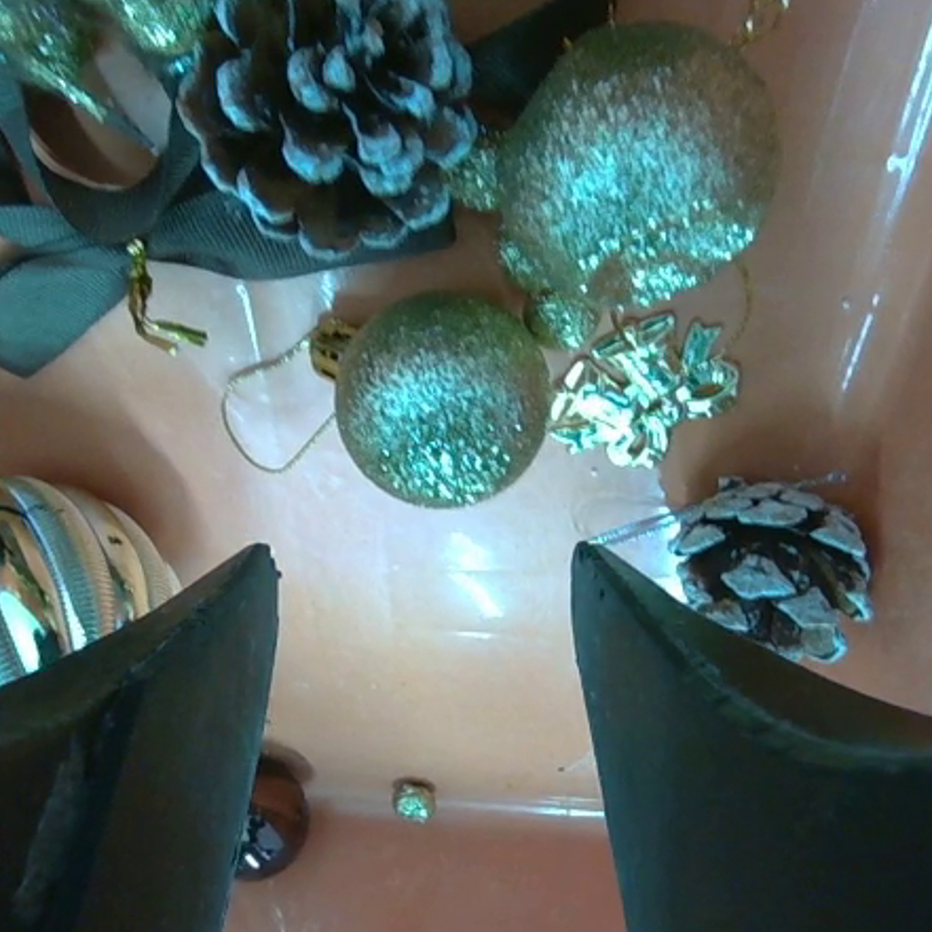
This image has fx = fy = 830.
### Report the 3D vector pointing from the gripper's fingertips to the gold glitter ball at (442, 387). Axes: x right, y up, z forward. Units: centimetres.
(0.4, 3.2, -1.1)

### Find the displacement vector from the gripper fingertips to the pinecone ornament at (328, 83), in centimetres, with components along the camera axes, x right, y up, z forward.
(-1.0, 6.3, -5.4)

